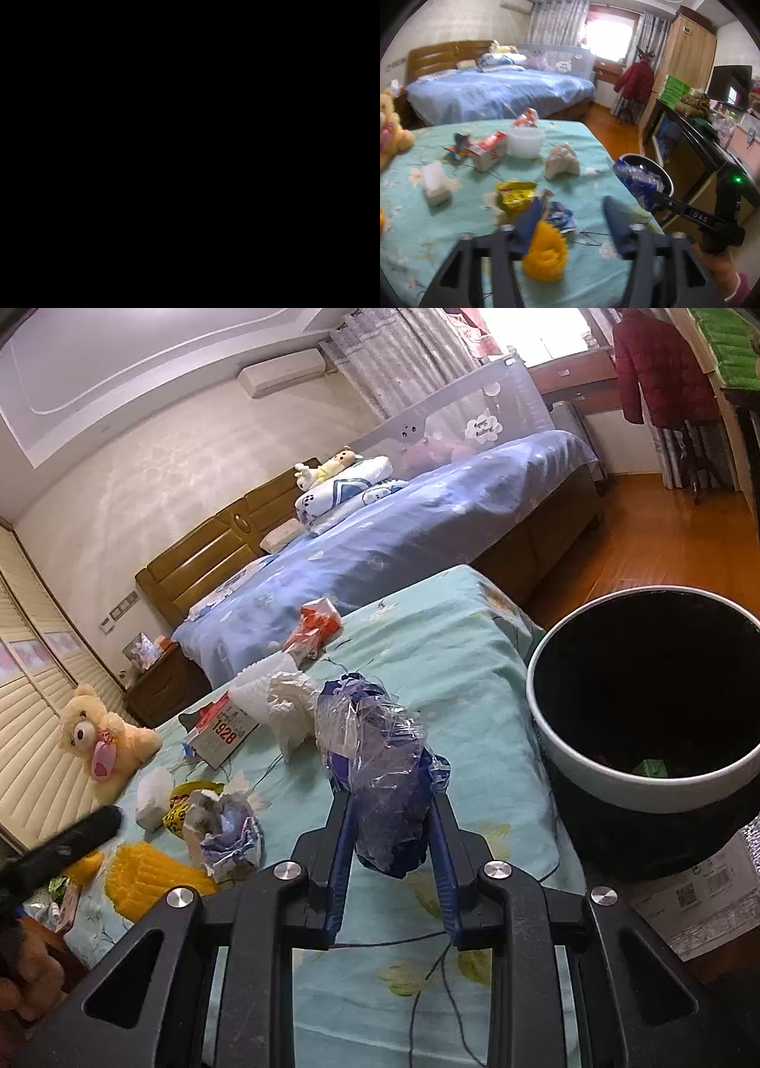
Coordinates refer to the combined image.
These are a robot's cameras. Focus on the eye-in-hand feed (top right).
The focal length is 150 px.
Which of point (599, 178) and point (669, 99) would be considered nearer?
point (599, 178)

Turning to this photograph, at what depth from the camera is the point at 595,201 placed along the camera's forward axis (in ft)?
0.918

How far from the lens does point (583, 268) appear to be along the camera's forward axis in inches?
6.84

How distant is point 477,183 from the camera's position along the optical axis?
242 millimetres

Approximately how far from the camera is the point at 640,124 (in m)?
2.013

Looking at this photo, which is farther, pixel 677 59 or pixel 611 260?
pixel 677 59

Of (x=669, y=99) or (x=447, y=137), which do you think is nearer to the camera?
(x=447, y=137)

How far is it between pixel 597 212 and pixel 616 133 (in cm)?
172.0

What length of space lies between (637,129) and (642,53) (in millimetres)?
1282

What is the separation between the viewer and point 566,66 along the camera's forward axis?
5.719ft

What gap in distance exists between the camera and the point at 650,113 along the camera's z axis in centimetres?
148.9

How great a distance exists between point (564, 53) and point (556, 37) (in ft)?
3.053

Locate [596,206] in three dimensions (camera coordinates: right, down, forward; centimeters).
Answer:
(4.7, 8.5, 27.1)

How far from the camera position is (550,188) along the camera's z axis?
280 millimetres

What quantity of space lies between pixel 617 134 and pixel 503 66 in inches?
66.08

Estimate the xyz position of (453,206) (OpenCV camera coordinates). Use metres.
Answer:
(-0.211, 0.078, 0.187)

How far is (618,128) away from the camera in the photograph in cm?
197.5
